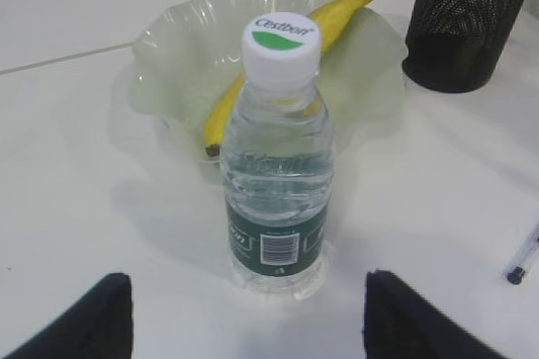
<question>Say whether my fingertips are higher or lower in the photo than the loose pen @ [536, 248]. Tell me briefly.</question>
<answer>The fingertips are lower in the photo.</answer>
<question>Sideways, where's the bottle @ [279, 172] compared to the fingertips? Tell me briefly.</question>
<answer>Something like 1.6 cm right.</answer>
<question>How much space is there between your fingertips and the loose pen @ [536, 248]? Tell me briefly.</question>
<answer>28.7 cm in a straight line.</answer>
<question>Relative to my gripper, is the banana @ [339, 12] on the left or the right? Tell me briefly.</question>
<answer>Easy: right.</answer>
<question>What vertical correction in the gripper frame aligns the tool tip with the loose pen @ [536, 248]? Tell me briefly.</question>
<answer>Go 9.1 cm down.</answer>
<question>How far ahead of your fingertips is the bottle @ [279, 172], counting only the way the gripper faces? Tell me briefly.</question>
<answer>I'd say 11.6 cm.</answer>
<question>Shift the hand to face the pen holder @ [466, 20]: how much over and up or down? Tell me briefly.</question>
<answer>That's 17.0 cm right and 4.5 cm up.</answer>
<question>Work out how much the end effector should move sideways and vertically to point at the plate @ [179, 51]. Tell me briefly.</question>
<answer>Shift 5.6 cm left and 1.9 cm up.</answer>
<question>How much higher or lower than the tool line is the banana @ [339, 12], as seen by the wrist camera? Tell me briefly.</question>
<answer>5.0 cm up.</answer>
